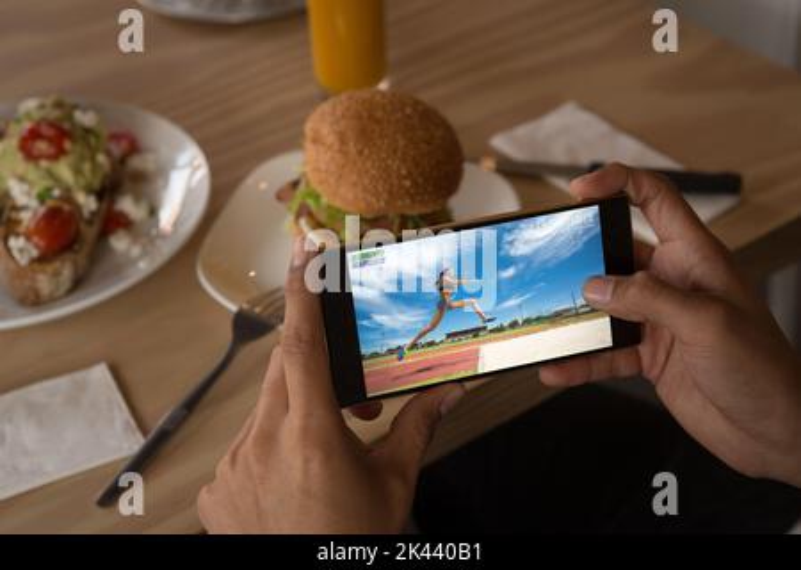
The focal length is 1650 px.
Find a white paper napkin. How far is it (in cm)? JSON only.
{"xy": [595, 146], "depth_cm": 114.6}
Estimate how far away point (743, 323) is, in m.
0.89
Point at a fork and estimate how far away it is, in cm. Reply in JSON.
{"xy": [175, 417], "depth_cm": 96.3}
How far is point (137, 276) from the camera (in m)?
1.04
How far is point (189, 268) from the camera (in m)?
1.07
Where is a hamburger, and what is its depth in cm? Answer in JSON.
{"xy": [374, 164], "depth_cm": 102.4}
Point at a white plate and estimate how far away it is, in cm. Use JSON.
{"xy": [266, 230], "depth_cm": 108.8}
